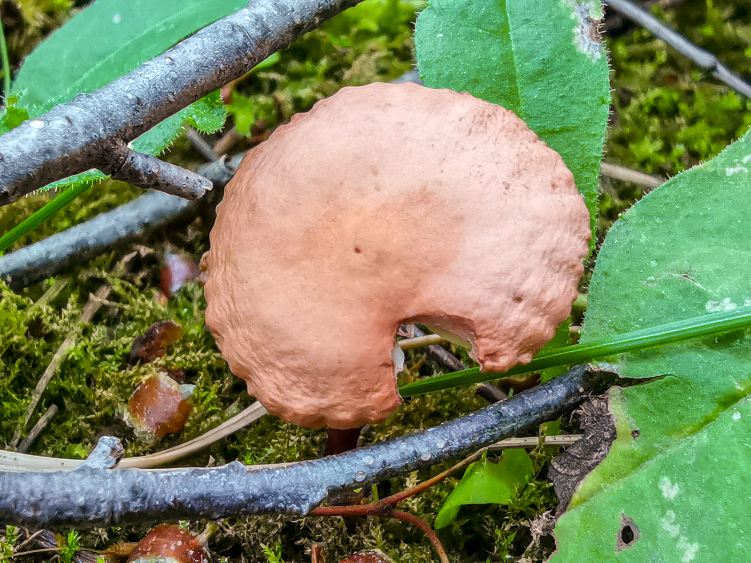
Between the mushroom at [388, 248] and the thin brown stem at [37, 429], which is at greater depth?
The thin brown stem

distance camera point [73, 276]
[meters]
0.137 m

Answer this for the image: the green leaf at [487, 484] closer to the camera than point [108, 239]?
Yep

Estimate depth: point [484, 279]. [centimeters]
9.6 cm

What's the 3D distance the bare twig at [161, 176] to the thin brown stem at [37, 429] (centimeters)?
4.3 cm

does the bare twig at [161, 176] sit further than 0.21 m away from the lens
Nope

